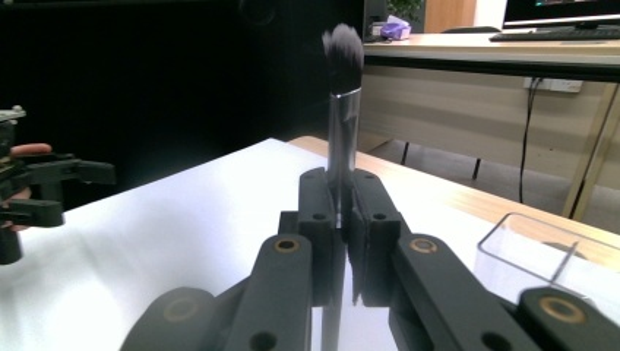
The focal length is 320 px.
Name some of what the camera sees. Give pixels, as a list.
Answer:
- makeup brush [341, 110]

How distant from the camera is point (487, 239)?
22.1cm

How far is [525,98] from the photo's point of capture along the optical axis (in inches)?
49.62

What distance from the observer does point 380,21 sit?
6.616ft

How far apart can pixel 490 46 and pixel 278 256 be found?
4.870 feet

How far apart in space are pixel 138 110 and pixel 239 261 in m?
0.88

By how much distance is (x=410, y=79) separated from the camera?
5.223 ft

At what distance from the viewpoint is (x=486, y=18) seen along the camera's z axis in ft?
12.84

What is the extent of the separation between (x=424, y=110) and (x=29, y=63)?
60.12 inches

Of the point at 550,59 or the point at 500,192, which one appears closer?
the point at 550,59

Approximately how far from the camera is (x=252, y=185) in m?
0.53

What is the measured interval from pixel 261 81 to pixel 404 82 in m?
0.75

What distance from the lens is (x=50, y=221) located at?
0.887 feet

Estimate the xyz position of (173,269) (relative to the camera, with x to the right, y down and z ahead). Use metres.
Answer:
(-0.156, 0.109, 0.363)

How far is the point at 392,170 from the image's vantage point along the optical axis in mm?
581

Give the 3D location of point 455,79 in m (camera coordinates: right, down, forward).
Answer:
(0.661, -0.429, 1.430)

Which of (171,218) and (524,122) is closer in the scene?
(171,218)

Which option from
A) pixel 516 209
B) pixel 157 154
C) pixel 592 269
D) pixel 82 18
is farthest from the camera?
pixel 157 154
